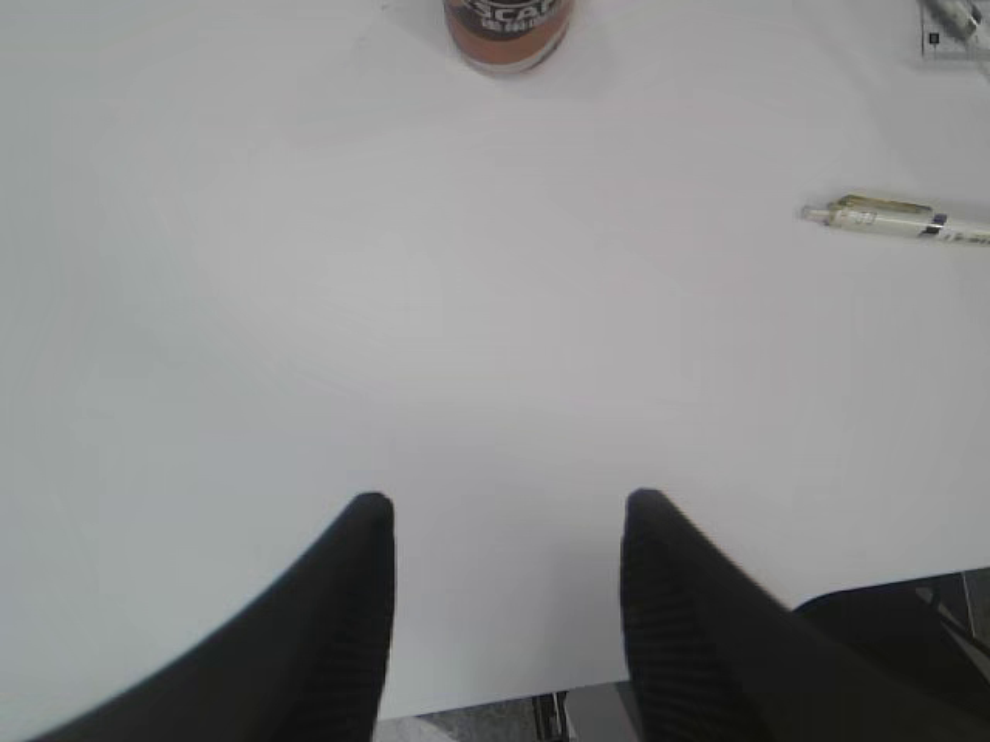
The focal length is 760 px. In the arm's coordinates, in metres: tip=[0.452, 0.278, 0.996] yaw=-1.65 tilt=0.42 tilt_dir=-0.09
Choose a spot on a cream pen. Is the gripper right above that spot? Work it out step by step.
Cream pen: at (907, 221)
Spot straight below the gripper: (500, 442)
Offset right in the image ≈ 0.185 m
Offset up in the image ≈ 0.102 m
Image right, in the arm's axes = (cos(yaw), sin(yaw)) = (cos(-1.65), sin(-1.65)) = (-0.079, -0.997)
Image up, in the arm's axes = (-sin(yaw), cos(yaw)) = (0.997, -0.079)
Move = offset right × image right + offset up × image up = 0.185 × (-0.079, -0.997) + 0.102 × (0.997, -0.079) = (0.087, -0.193) m
Target = tip + move = (0.452, 0.278) + (0.087, -0.193) = (0.539, 0.085) m
Distance to move = √(0.087² + (-0.193)²) = 0.212 m
Lined up (within 0.02 m)? 0.212 ≥ 0.02, so no
